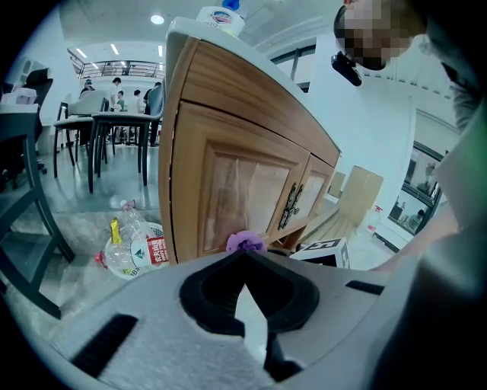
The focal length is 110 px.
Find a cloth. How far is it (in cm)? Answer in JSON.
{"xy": [246, 243], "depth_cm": 21.9}
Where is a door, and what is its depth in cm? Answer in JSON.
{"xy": [228, 198], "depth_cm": 18.3}
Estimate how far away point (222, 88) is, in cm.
9.9
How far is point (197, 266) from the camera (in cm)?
7.4
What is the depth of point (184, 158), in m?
0.12
